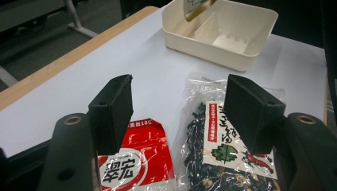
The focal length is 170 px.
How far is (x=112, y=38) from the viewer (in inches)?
18.59

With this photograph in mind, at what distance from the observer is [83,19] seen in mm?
1901

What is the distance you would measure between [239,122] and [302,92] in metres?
0.351

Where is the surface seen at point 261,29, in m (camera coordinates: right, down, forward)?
(0.229, -0.163, 0.420)

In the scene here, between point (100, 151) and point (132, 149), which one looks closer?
point (100, 151)

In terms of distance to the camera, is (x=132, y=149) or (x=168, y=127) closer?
(x=132, y=149)

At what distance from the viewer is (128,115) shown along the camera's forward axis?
0.318 feet

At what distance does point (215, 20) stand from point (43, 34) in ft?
6.243

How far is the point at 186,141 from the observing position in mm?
259

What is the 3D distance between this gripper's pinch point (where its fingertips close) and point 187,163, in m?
0.160

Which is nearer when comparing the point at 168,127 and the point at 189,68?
the point at 168,127

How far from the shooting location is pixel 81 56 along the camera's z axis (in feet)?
1.446

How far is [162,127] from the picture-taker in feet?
0.924

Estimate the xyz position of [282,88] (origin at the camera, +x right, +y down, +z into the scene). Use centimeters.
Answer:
(23.9, -1.5, 35.9)

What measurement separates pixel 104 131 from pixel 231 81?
7.5 centimetres

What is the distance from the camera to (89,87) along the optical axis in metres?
0.353

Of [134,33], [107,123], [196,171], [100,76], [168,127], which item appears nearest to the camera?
[107,123]

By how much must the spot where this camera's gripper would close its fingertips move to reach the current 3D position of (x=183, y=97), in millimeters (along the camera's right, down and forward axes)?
(26, 8, 232)

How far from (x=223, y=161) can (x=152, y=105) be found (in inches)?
6.23

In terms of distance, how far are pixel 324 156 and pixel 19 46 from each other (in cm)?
213.4

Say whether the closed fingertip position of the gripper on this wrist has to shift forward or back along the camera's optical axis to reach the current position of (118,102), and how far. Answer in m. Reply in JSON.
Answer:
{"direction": "back", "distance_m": 0.026}

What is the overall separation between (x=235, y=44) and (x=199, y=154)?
0.336m

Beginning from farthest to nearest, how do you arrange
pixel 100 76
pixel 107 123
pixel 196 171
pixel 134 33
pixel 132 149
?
1. pixel 134 33
2. pixel 100 76
3. pixel 132 149
4. pixel 196 171
5. pixel 107 123

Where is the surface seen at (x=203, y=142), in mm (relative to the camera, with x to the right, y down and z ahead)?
(51, 68, 250)

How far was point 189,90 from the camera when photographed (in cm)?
34.8

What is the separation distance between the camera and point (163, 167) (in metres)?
0.246

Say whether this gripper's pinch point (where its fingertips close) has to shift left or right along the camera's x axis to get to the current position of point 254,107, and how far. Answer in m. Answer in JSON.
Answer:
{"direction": "right", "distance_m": 0.037}
